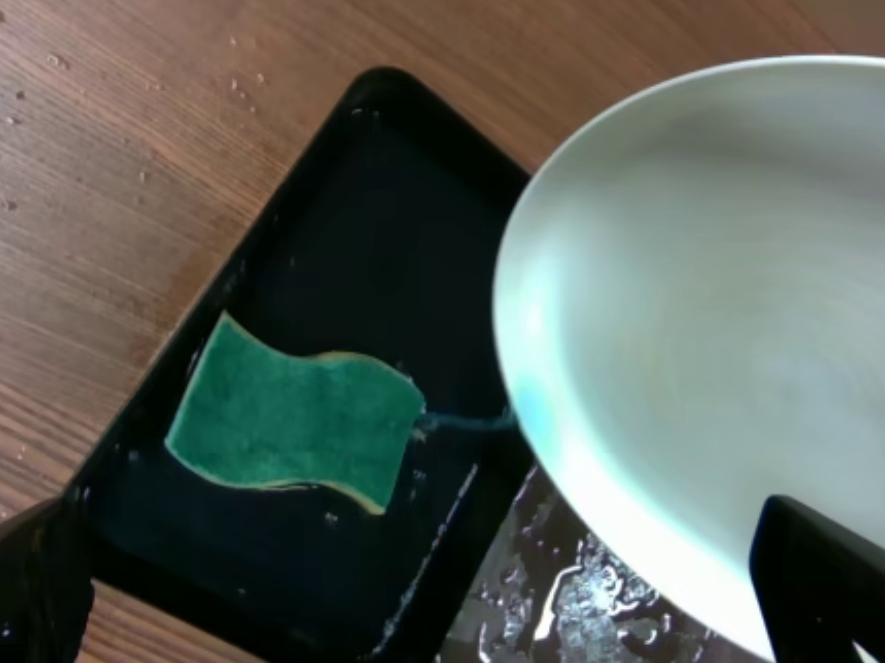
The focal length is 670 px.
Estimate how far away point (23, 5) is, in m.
0.31
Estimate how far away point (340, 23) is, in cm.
37.1
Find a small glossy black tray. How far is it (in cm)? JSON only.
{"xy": [320, 196], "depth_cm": 35.5}
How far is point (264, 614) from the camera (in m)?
0.33
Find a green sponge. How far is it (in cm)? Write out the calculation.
Position in the image: (293, 416)
Endpoints: (185, 387), (401, 454)
Apparent span = √((401 − 185)² + (454 − 387)²) = 226 px
Real span ≈ 11.3 cm
Distance = focal length × real span ÷ apparent span = 670 × 11.3 ÷ 226 = 33.5 cm
